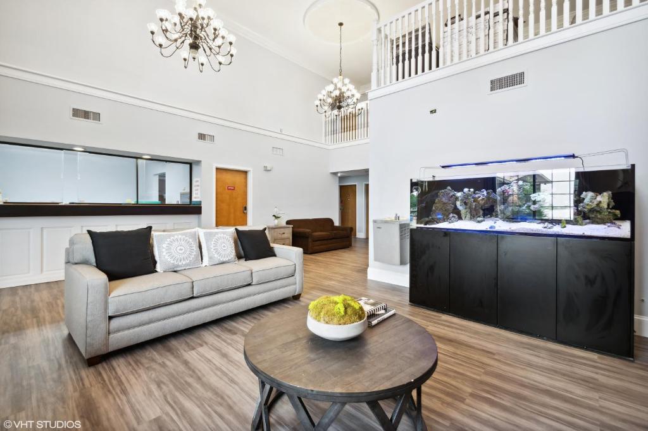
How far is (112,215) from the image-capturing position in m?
4.83

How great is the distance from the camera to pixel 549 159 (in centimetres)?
289

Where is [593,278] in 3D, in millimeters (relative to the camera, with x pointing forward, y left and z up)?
(2291, -2205, -512)

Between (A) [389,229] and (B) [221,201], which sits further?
(B) [221,201]

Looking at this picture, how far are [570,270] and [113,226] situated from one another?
6315mm

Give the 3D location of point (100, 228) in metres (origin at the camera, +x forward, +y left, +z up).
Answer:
(4.83, 3.84, -0.22)

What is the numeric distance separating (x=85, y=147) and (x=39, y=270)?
6.66ft

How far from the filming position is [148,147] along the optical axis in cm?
516

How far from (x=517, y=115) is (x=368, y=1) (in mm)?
3653

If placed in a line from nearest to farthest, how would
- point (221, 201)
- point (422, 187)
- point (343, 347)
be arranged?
1. point (343, 347)
2. point (422, 187)
3. point (221, 201)

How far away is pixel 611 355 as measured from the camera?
7.27ft

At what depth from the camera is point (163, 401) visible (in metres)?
1.68

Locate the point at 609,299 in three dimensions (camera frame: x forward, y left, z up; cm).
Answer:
(224, -227, -67)

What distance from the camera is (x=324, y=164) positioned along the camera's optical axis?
8.83m

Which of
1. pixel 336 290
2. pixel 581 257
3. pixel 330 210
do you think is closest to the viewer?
pixel 581 257

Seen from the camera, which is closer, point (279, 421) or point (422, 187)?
point (279, 421)

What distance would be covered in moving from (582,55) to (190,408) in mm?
4558

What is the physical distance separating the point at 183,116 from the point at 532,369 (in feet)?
21.1

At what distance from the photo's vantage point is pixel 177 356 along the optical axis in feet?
7.25

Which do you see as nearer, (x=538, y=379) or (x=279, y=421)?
(x=279, y=421)

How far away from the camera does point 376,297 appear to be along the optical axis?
362cm

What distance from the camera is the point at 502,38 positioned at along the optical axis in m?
3.49

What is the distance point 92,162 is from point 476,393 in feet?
20.5
